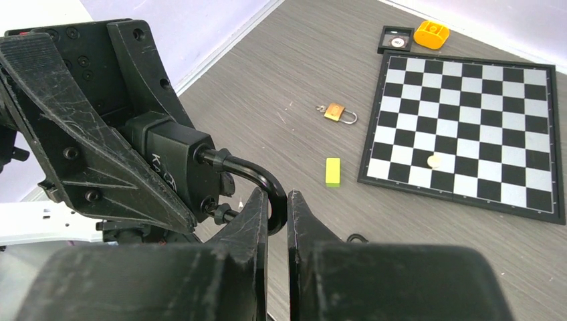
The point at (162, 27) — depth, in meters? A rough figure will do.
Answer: About 0.65 meters.
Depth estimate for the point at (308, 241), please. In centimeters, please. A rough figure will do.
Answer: Maybe 8 centimeters.
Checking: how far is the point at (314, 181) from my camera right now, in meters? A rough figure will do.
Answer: Around 0.55 meters.
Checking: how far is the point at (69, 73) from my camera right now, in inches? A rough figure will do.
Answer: 6 inches.
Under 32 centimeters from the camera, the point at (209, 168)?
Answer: yes
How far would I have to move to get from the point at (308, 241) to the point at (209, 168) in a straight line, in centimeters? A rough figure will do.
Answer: It's about 10 centimeters.
